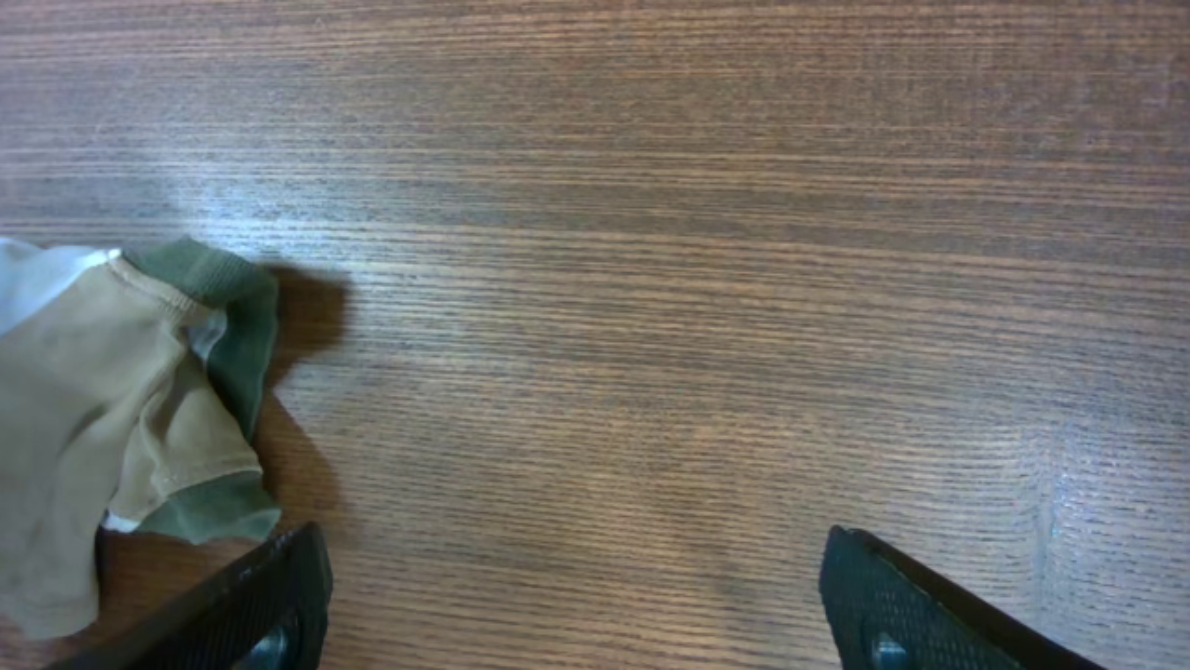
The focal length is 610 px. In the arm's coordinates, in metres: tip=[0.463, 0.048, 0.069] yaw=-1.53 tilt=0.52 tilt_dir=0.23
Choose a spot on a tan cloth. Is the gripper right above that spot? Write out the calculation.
Tan cloth: pixel (121, 430)
Spot straight below the gripper: (618, 477)
Offset right in the picture ~ -0.140 m
Offset up in the picture ~ 0.012 m
Picture right, in the arm's axes = (cos(yaw), sin(yaw)) = (cos(-1.53), sin(-1.53)) = (0.041, -0.999)
Picture up, in the arm's axes = (-sin(yaw), cos(yaw)) = (0.999, 0.041)
Move = offset right * picture right + offset up * picture up = -0.140 * (0.041, -0.999) + 0.012 * (0.999, 0.041) = (0.006, 0.140) m
Target = tip + move = (0.463, 0.048) + (0.006, 0.140) = (0.469, 0.188) m
Length of the move = sqrt(0.006**2 + 0.140**2) = 0.140 m
Lined up (within 0.02 m)? 0.140 >= 0.02, so no
